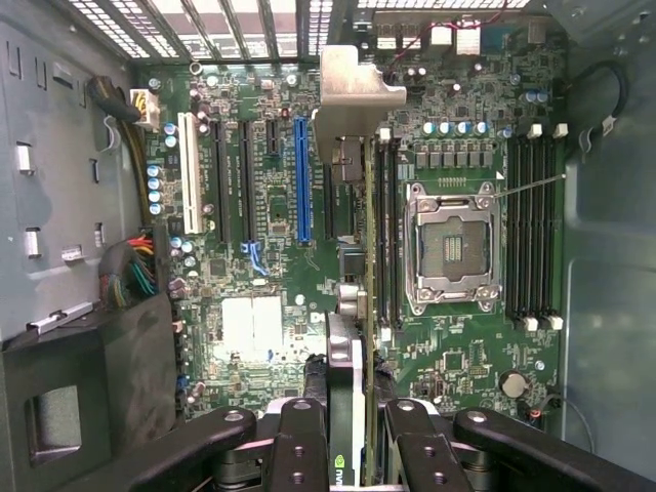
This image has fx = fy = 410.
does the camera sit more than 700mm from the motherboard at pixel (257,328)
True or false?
False
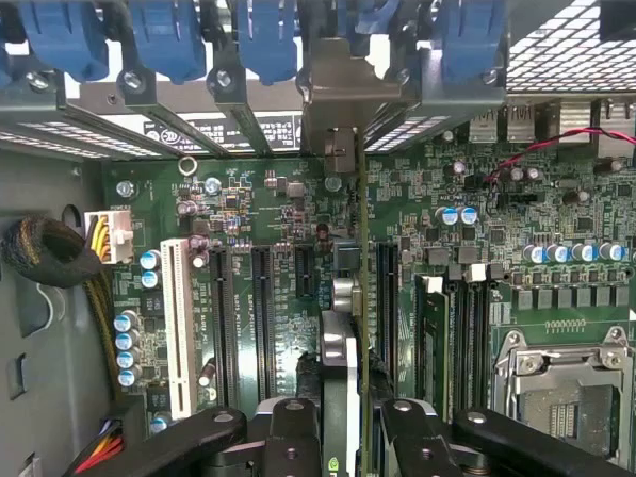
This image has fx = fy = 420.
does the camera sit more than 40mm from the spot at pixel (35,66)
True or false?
True
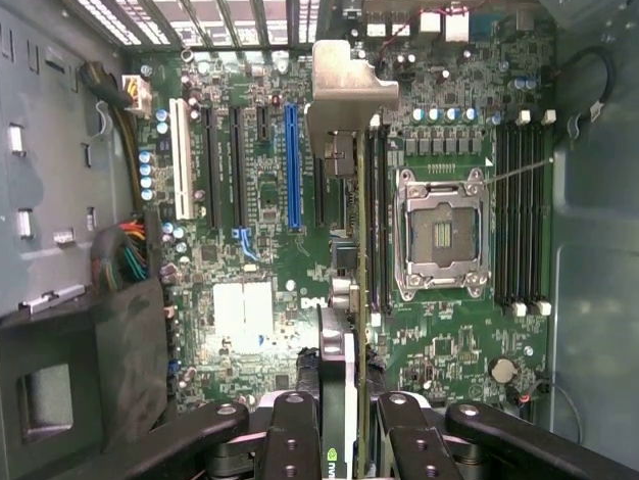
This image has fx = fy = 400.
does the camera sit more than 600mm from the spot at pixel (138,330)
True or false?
False
